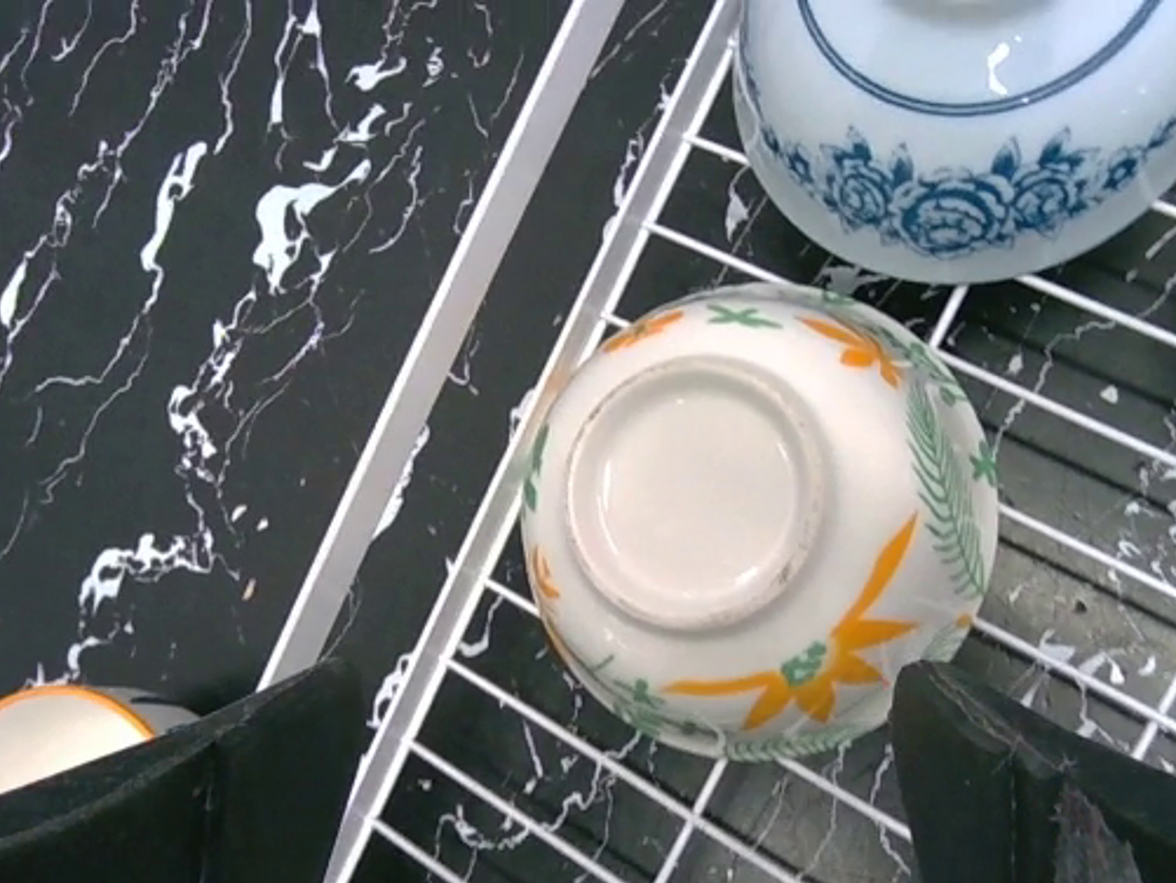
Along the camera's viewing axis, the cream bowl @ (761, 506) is 18.0 centimetres out.
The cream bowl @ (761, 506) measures 10.8 centimetres across.
